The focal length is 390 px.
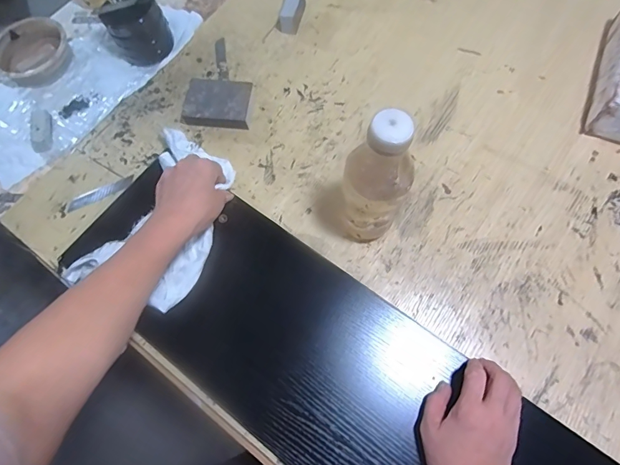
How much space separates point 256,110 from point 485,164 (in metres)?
0.355

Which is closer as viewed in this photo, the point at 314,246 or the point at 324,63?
the point at 314,246

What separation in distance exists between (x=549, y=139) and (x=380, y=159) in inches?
13.62

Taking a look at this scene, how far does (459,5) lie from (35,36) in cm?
75.8

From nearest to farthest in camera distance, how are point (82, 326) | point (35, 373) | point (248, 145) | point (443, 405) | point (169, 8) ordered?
point (35, 373), point (82, 326), point (443, 405), point (248, 145), point (169, 8)

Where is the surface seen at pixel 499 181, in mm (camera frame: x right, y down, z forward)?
(268, -73, 556)

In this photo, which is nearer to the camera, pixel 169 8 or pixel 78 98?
pixel 78 98

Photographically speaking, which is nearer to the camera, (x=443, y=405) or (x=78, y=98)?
(x=443, y=405)

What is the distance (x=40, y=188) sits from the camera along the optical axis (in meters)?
0.605

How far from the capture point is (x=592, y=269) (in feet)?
1.654

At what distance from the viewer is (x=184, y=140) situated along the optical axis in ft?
1.839

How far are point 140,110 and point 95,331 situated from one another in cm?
42.4

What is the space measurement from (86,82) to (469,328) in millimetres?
728

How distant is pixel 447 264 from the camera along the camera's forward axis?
514mm

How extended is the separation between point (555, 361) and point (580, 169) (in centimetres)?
27.5

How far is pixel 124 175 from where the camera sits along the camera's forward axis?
0.594 metres

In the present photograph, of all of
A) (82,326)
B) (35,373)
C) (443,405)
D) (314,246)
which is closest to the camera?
(35,373)

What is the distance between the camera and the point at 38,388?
0.969 ft

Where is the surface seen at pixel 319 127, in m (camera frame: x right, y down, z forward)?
(0.015, -0.161, 0.602)

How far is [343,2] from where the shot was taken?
694 millimetres

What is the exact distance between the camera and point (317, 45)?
661 millimetres

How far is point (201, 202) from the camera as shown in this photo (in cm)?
45.6

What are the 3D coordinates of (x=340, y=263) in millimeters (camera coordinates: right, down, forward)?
(41, 41, 522)
